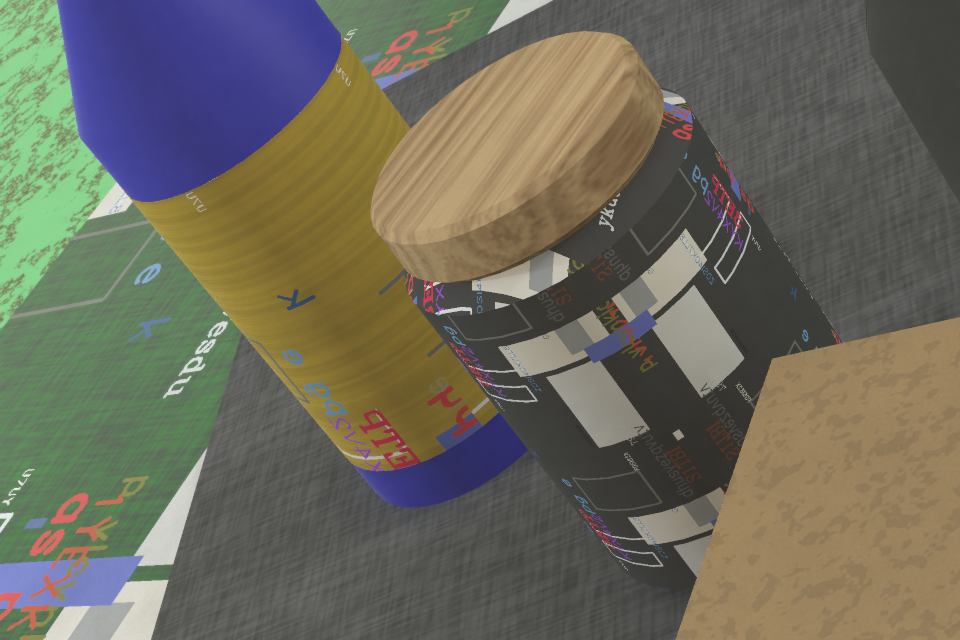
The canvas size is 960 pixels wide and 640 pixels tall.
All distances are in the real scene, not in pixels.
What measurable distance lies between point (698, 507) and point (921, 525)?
101 millimetres

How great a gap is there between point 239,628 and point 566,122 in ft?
0.708

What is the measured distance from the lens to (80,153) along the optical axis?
124.58 inches

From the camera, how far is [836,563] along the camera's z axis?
1.268ft

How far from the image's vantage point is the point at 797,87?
65.3 cm

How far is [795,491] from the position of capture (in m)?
0.408

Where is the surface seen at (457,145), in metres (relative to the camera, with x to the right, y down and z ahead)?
(-0.005, -0.038, 0.472)

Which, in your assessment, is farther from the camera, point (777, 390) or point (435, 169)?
point (435, 169)

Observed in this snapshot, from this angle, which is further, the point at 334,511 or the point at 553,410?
the point at 334,511

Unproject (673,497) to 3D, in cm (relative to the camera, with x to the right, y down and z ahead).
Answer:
(4.2, 3.9, 47.7)

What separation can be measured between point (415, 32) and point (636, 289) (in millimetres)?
432

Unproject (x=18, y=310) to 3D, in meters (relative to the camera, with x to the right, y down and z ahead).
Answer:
(-0.187, -0.004, 0.883)

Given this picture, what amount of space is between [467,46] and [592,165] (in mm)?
385

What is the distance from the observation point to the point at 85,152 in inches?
124.22

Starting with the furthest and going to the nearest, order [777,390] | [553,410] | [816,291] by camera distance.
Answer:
[816,291] > [553,410] > [777,390]

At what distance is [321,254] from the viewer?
549mm

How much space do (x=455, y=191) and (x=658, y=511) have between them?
0.086 meters

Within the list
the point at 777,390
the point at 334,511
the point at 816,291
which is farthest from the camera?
the point at 334,511

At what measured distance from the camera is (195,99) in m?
0.525

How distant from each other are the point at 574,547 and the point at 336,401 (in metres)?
0.079

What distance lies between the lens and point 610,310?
0.450m

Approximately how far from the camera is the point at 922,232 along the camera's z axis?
559 millimetres
